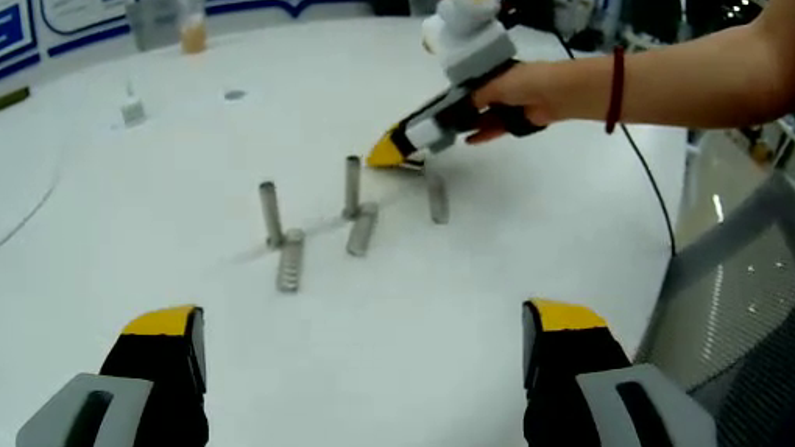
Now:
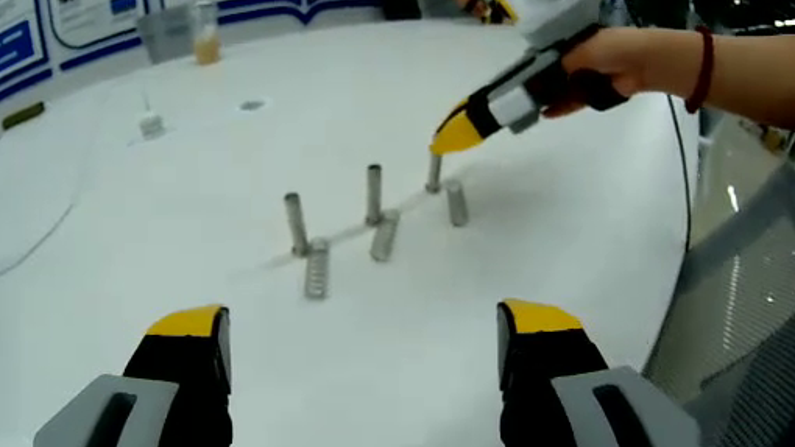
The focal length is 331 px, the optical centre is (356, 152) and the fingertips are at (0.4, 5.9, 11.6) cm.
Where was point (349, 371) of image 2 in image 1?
[323, 369]
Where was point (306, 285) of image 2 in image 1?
[279, 278]
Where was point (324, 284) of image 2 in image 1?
[298, 277]
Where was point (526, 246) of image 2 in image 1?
[507, 246]
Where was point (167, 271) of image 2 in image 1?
[142, 262]
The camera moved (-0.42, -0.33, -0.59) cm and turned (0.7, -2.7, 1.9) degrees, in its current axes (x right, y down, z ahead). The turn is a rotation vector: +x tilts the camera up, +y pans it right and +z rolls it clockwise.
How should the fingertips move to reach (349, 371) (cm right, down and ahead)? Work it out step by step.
Same point in image 1: (323, 369)
Lens distortion: too large to triangulate
Depth ≈ 17.3 cm
Right of the camera ≈ -0.4 cm
Down from the camera ≈ 13.6 cm
Offset = (right, down, depth) − fingertips = (-0.4, 13.6, 17.3) − (0.4, 5.9, 11.6) = (-0.8, 7.7, 5.7) cm
Is that point where the fingertips would close? no
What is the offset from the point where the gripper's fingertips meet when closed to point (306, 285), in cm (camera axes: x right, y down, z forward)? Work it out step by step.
Same point in image 1: (279, 278)
Lens distortion: small
Corrected for the turn = (279, 278) rotated by (-0.7, 2.7, -1.9) degrees = (299, 284)
Shift in x = 299 − 306 = -7 px, too small to triangulate
Depth ≈ 23.2 cm
Right of the camera ≈ -3.8 cm
Down from the camera ≈ 10.0 cm
Offset = (right, down, depth) − fingertips = (-3.8, 10.0, 23.2) − (0.4, 5.9, 11.6) = (-4.2, 4.1, 11.6) cm
Is that point where the fingertips would close? no
